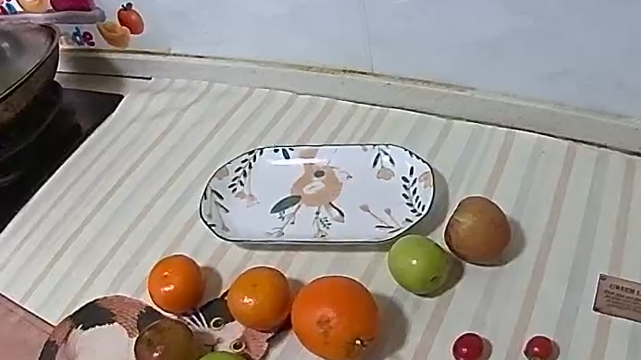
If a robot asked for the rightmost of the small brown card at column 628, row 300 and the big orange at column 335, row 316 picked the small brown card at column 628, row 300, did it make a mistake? no
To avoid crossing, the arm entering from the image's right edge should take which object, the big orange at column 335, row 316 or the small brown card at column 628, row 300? the small brown card
